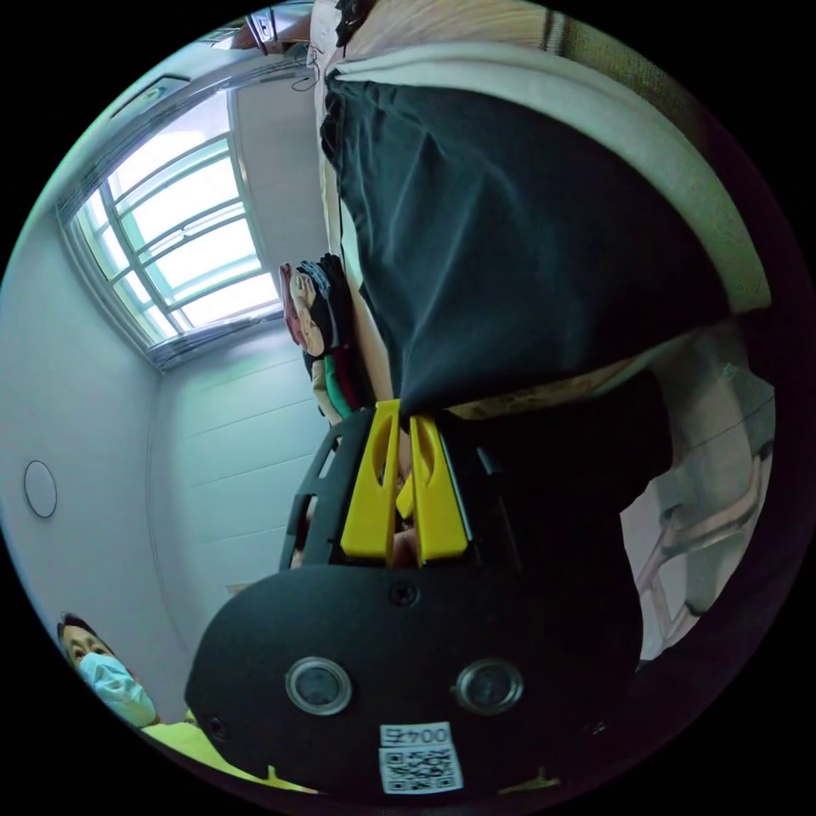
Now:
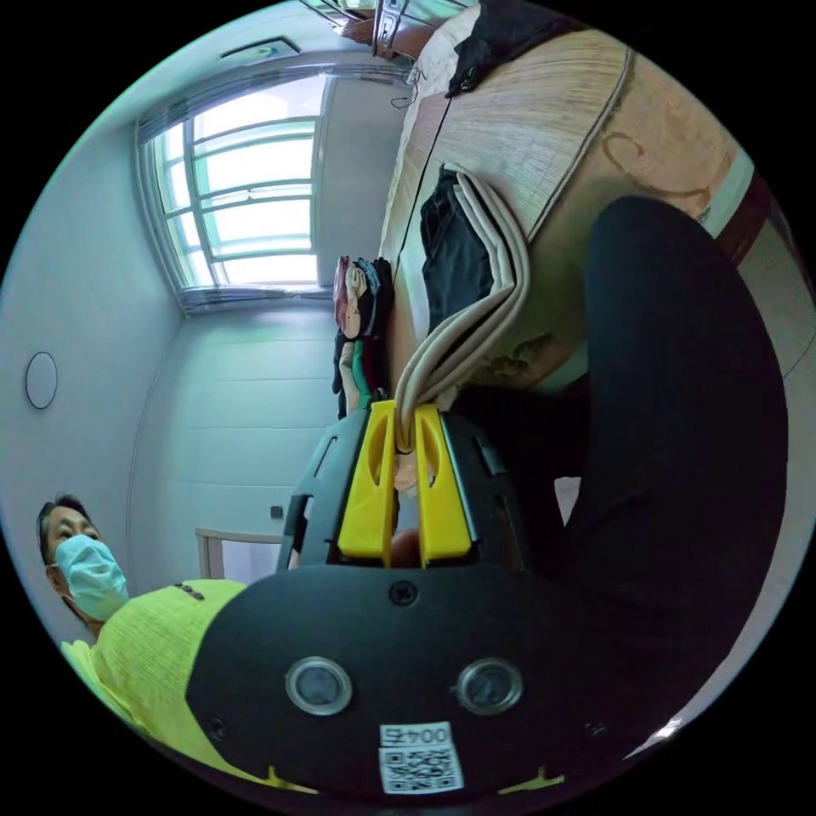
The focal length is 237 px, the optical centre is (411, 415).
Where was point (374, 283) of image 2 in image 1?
[323, 285]
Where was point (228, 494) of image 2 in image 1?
[250, 542]
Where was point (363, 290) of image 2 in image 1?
[312, 297]
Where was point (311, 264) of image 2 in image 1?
[268, 283]
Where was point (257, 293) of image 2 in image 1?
[222, 329]
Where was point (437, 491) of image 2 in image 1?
moved
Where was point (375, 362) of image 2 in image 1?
[351, 375]
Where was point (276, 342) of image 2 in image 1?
[255, 374]
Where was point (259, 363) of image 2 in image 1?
[244, 400]
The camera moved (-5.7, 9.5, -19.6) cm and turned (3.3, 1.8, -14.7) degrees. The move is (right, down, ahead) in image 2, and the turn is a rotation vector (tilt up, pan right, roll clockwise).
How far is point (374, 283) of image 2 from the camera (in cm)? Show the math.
In image 1: (323, 285)
Lens distortion: too large to triangulate
Estimated depth ≈ 101.6 cm
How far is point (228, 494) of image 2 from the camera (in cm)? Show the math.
In image 1: (250, 542)
Lens distortion: too large to triangulate
Estimated depth ≈ 179.5 cm
